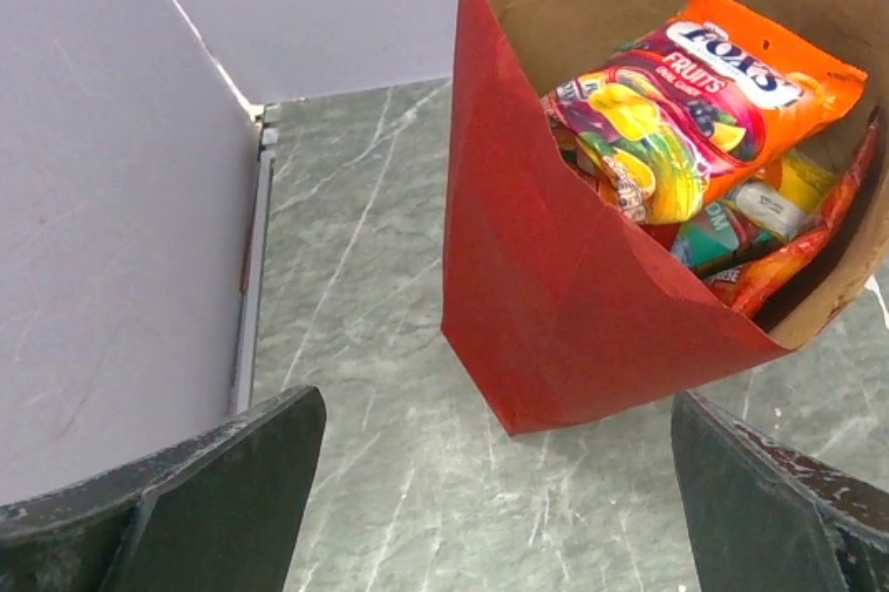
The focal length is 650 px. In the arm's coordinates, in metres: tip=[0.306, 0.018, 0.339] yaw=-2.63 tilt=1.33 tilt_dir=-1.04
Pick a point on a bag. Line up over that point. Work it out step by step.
Bag: at (573, 305)
Spot straight below the gripper: (570, 569)
Error right in the picture ≈ 0.009 m
Error up in the picture ≈ 0.103 m
Picture right, in the arm's axes = (cos(yaw), sin(yaw)) = (cos(-2.63), sin(-2.63)) = (-0.872, -0.490)
Picture up, in the arm's axes = (-sin(yaw), cos(yaw)) = (0.490, -0.872)
Move = error right · picture right + error up · picture up = 0.009 · (-0.872, -0.490) + 0.103 · (0.490, -0.872) = (0.043, -0.094) m
New position = tip + move = (0.306, 0.018) + (0.043, -0.094) = (0.349, -0.076) m
Length of the move = √(0.043² + (-0.094)²) = 0.103 m
Already lined up (within 0.02 m)? 0.103 ≥ 0.02, so no
